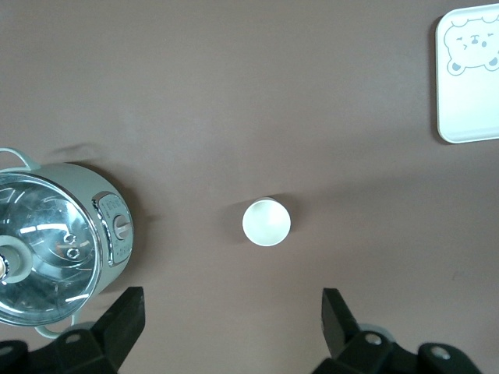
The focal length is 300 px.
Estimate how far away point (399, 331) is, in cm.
60.1
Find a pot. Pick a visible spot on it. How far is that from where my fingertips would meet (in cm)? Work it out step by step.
Where the fingertips would meet: at (233, 304), depth ≈ 16.4 cm
Pot: at (66, 226), depth ≈ 52.5 cm
Ahead = object depth − fingertip depth = 52.5 − 16.4 = 36.1 cm
Right of the fingertips ≈ -31.4 cm
Down from the fingertips ≈ 0.1 cm
Total distance = √(ahead² + right² + down²) = √(36.1² + (-31.4)² + 0.1²) = 47.8 cm
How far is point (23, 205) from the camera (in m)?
0.503
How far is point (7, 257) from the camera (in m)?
0.398
